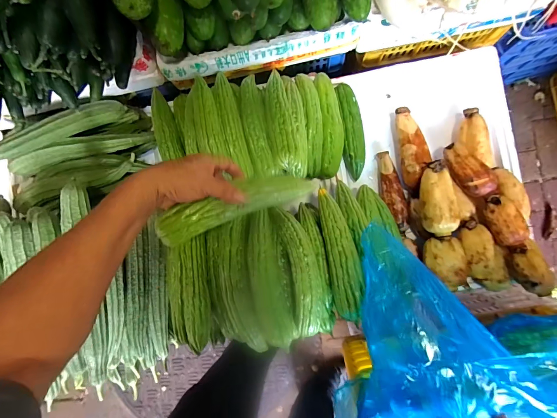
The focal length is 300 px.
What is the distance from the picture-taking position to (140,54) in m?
0.65

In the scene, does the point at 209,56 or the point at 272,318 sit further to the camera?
the point at 209,56

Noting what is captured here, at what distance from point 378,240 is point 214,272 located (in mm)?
330

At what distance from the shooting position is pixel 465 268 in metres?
0.64

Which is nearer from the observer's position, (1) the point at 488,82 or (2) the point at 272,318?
(2) the point at 272,318

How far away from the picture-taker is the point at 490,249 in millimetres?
648

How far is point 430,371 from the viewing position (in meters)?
0.42

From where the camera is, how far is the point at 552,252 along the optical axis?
1071 mm

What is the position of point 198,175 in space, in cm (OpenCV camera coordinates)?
(-10.7, -4.5, 39.5)

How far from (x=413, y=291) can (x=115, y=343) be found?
25.20 inches

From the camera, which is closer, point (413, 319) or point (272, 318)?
point (413, 319)

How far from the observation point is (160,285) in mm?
728

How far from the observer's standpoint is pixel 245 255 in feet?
1.94

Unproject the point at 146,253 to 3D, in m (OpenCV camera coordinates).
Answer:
(-0.325, 0.108, 0.728)

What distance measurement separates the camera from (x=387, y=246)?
497 millimetres

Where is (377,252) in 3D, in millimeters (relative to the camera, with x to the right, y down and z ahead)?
(169, 74, 505)

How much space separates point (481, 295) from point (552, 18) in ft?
2.68

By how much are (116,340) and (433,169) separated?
2.684 feet

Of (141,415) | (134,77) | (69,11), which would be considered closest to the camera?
(69,11)

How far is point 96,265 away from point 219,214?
0.16 metres

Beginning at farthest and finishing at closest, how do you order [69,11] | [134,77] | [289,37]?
[134,77] → [289,37] → [69,11]

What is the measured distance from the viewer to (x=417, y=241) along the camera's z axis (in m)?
0.77

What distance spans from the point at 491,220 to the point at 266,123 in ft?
1.77
